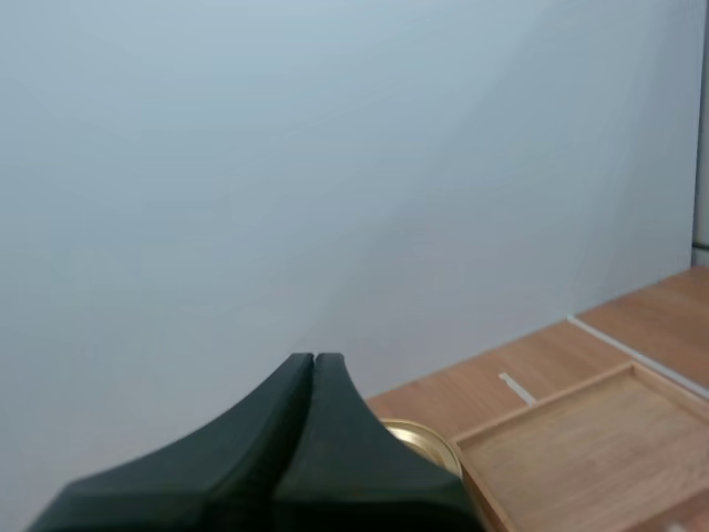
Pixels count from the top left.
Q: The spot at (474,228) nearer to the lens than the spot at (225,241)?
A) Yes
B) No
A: B)
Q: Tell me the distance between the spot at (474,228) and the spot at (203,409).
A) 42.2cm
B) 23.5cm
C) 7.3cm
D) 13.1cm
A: A)
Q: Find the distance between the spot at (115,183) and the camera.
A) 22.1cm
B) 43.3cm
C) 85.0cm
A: B)
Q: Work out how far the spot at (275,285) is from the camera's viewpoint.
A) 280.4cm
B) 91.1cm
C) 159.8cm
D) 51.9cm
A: D)
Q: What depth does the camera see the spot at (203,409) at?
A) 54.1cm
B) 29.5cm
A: A)
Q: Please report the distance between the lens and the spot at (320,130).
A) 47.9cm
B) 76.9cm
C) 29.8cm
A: A)
